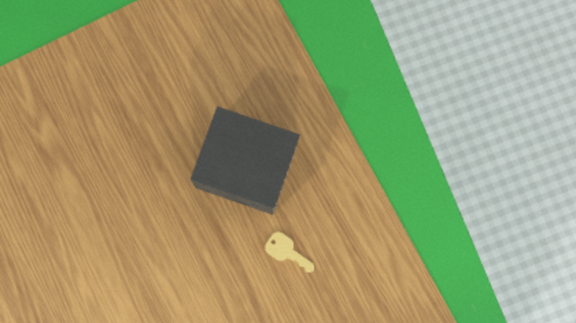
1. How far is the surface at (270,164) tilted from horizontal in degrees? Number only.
0
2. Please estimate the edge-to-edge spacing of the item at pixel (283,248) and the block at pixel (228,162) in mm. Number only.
15
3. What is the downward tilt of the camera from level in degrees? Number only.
80
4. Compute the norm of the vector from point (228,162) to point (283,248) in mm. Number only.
95
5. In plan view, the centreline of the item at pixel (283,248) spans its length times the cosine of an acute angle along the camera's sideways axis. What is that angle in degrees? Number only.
35
